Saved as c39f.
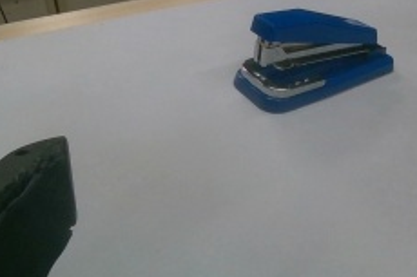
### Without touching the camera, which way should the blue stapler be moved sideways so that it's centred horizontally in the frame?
left

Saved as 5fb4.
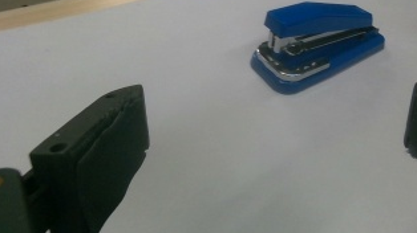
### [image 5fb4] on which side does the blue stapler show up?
right

